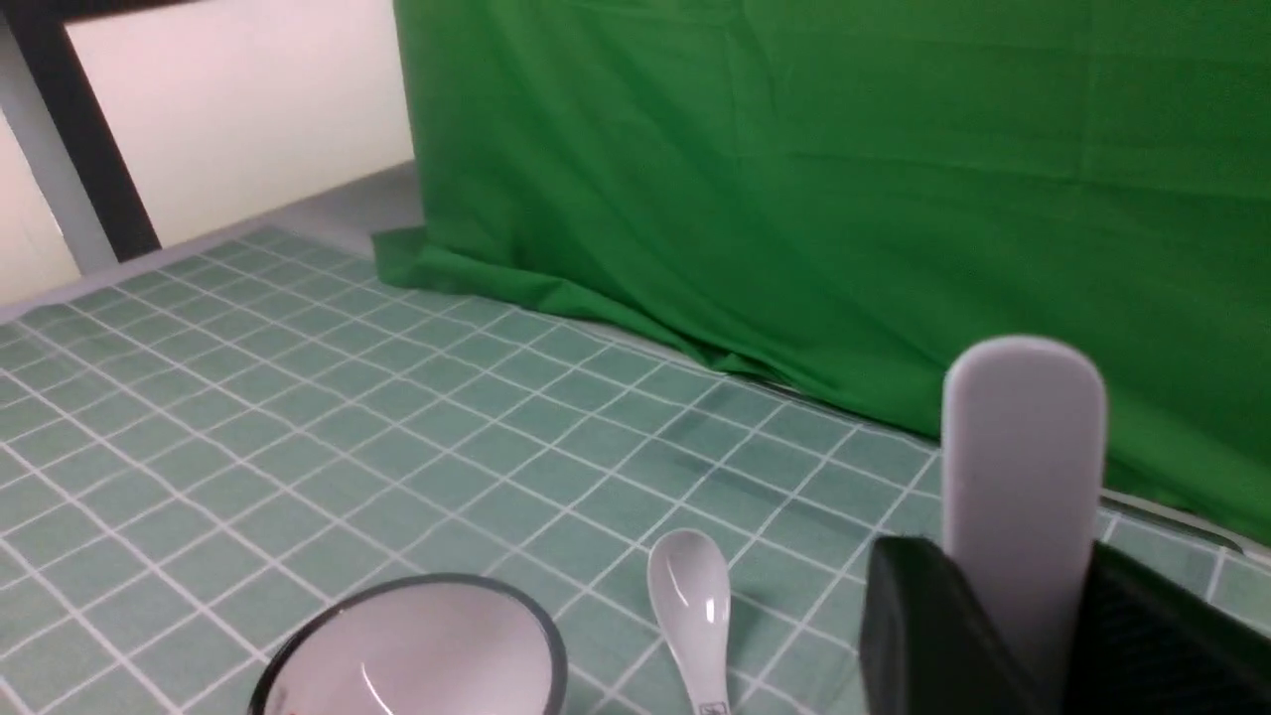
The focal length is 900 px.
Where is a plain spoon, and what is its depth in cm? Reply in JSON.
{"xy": [690, 597], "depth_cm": 41.6}
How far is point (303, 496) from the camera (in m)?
0.513
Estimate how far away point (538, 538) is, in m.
0.476
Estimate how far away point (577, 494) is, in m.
0.506
